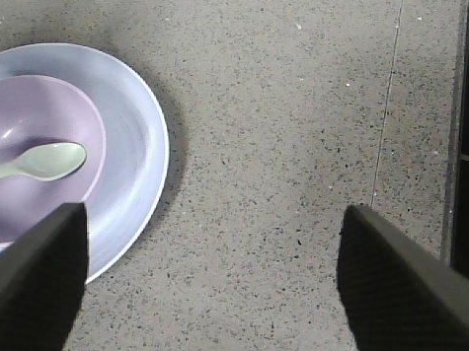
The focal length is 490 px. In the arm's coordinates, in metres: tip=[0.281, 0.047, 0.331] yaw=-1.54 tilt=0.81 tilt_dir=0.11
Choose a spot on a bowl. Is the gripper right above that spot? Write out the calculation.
Bowl: pixel (17, 113)
Going straight down, the gripper lands at: (239, 308)
Offset right in the picture ≈ -0.184 m
Offset up in the picture ≈ 0.148 m
Picture right, in the arm's axes = (cos(yaw), sin(yaw)) = (cos(-1.54), sin(-1.54)) = (0.031, -1.000)
Picture up, in the arm's axes = (-sin(yaw), cos(yaw)) = (1.000, 0.031)
Move = offset right × picture right + offset up × picture up = -0.184 × (0.031, -1.000) + 0.148 × (1.000, 0.031) = (0.142, 0.189) m
Target = tip + move = (0.281, 0.047) + (0.142, 0.189) = (0.423, 0.236) m
Length of the move = √(0.142² + 0.189²) = 0.236 m
Lined up (within 0.02 m)? 0.236 ≥ 0.02, so no
